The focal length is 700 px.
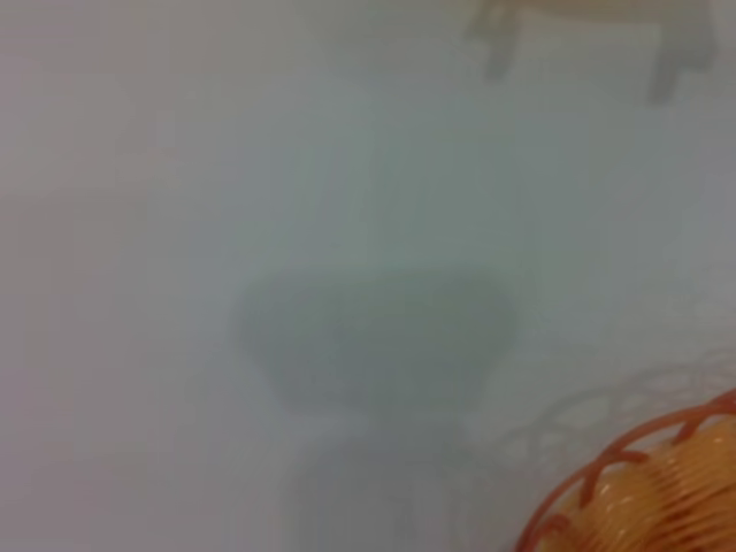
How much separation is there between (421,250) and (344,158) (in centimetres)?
6.8

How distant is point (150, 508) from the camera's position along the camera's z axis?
0.288 metres

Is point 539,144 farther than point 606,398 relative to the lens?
Yes

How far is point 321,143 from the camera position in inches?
14.05

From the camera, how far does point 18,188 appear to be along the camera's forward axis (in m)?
0.383

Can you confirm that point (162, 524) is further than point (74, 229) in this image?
No

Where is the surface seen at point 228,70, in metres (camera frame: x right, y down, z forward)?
(-0.074, -0.116, 0.393)

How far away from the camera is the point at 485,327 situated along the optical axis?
0.295m

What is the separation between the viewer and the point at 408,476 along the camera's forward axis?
0.896 ft

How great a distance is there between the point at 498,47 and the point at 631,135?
8.4 centimetres

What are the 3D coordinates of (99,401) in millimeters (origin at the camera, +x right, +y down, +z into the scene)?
(-116, 55, 314)

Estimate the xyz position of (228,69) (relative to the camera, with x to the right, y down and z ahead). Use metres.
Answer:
(-0.074, -0.117, 0.393)

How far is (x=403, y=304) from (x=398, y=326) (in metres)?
0.010

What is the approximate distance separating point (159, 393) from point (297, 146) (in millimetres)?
140

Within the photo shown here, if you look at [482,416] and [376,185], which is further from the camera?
[376,185]

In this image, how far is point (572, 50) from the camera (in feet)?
1.155

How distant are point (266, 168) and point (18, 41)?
204 mm

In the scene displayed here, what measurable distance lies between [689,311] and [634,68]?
0.421 feet

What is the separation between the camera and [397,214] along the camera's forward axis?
1.078 ft

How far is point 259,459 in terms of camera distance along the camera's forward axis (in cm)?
28.8

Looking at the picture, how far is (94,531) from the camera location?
0.944ft
